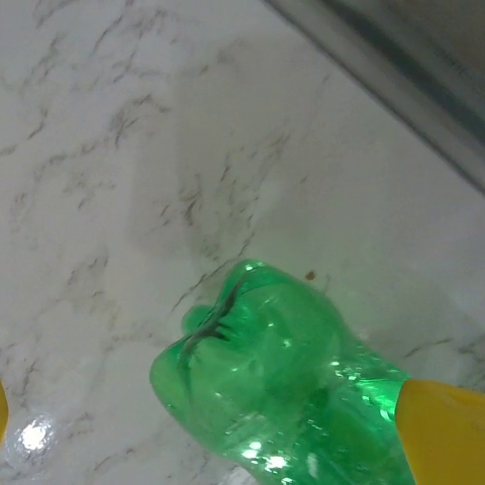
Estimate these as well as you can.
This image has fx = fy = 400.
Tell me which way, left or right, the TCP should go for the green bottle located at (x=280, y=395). right
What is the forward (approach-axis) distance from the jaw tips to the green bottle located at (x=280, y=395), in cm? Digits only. 1.2
